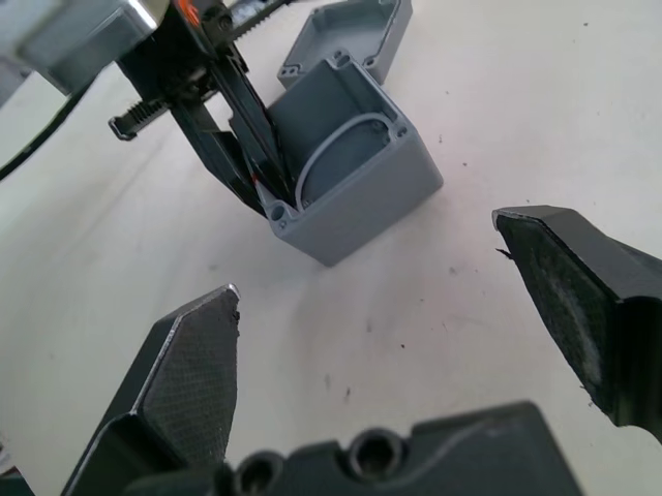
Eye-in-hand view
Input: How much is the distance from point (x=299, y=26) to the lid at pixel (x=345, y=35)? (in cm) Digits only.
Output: 4.4
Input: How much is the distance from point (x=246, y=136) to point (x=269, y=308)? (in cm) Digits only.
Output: 7.8
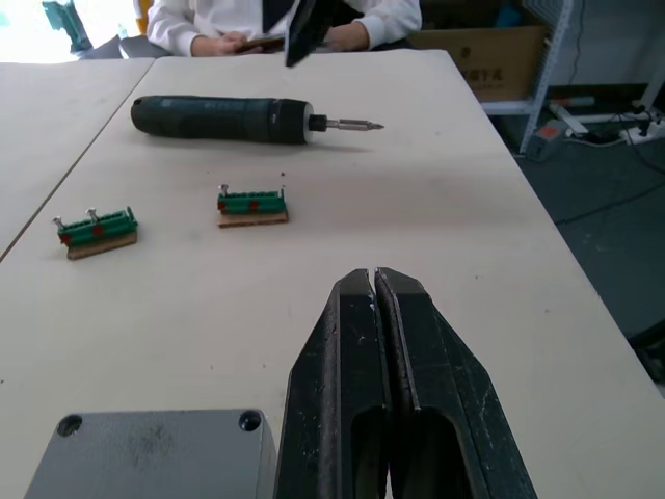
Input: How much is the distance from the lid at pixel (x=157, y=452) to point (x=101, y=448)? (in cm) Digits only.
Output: 1.9
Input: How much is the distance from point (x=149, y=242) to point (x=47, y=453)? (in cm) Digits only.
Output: 17.0
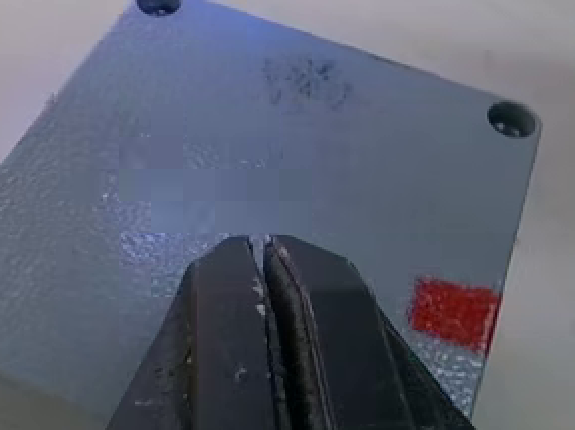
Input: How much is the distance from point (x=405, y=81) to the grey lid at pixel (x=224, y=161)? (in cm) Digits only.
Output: 3.6
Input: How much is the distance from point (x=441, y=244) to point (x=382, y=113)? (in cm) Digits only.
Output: 2.5
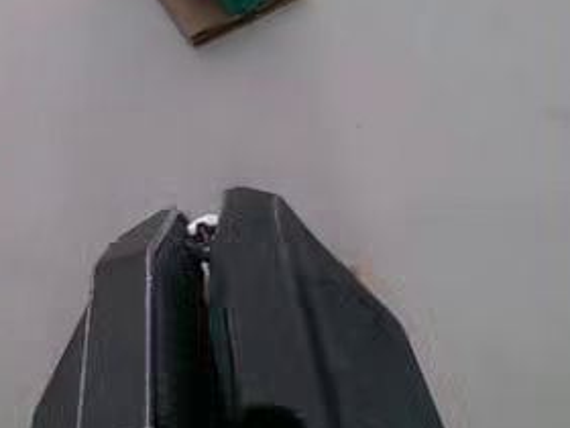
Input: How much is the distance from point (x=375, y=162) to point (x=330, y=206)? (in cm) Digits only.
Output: 1.0
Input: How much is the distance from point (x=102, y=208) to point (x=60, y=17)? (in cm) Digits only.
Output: 5.1
